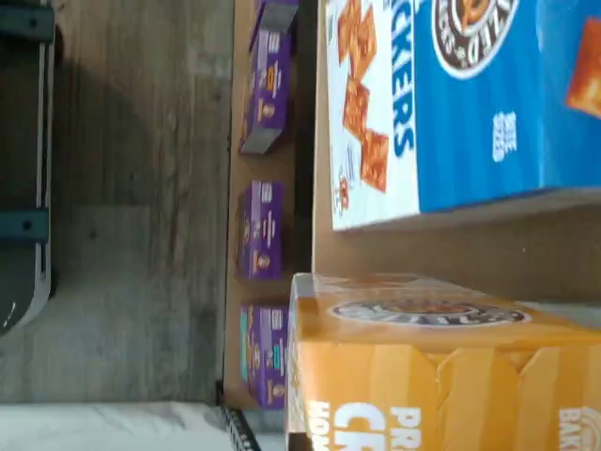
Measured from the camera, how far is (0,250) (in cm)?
67.5

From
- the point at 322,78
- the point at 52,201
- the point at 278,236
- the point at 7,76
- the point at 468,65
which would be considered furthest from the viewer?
the point at 52,201

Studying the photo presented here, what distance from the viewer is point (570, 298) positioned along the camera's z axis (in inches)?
15.39

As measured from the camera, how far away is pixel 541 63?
152 mm

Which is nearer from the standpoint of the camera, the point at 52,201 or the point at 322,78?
the point at 322,78

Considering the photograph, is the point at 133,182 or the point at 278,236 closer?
the point at 278,236

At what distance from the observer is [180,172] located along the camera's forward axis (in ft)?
3.463

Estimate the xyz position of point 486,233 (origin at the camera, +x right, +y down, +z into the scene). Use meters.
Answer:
(0.119, -0.002, 0.379)

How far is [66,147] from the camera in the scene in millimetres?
1012

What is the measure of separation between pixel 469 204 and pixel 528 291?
218 millimetres

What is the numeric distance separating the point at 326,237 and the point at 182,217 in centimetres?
74.1

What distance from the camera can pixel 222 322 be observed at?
1058 mm

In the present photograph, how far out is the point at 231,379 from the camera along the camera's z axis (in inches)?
38.78

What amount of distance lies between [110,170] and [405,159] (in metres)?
0.889

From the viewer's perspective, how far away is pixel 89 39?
103.1 centimetres

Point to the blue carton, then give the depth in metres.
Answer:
(488,95), 0.176 metres

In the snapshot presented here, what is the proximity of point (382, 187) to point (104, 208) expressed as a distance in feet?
2.813

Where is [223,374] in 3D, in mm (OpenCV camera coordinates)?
(-150, 243, 997)
